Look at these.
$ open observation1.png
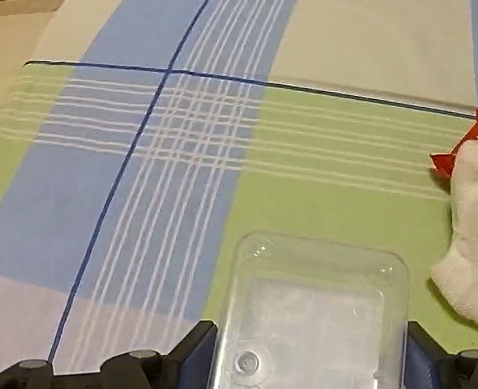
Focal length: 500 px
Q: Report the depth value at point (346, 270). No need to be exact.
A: 140 mm
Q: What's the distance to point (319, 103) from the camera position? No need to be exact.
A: 322 mm
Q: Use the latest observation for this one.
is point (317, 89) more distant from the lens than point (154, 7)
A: No
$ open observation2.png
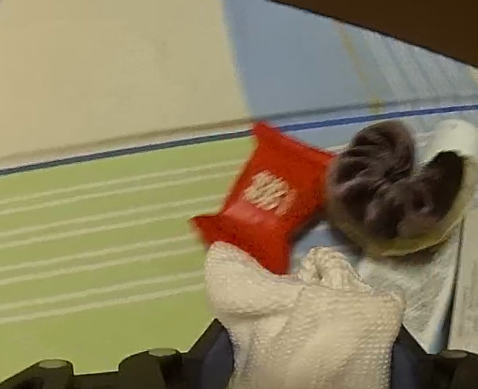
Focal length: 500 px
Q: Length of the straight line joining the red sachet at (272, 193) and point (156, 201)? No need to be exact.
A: 55 mm
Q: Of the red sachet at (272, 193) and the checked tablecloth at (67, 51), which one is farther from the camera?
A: The checked tablecloth
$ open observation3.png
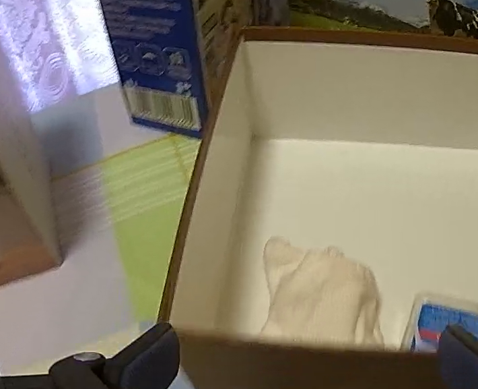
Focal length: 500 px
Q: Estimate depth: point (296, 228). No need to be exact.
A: 384 mm
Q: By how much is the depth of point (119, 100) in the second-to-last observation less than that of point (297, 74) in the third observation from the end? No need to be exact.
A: 89 mm
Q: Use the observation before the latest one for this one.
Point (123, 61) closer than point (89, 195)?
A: No
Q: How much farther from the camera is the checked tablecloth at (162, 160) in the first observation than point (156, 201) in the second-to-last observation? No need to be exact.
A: 82 mm
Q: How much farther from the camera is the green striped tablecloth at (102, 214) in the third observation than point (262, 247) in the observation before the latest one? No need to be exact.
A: 216 mm
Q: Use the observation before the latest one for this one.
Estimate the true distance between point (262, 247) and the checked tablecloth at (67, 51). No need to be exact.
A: 162 mm
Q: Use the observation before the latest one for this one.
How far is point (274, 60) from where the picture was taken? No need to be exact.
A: 272 mm
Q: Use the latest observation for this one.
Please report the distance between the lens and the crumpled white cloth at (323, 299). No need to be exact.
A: 289 mm
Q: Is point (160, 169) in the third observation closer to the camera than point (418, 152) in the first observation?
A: No
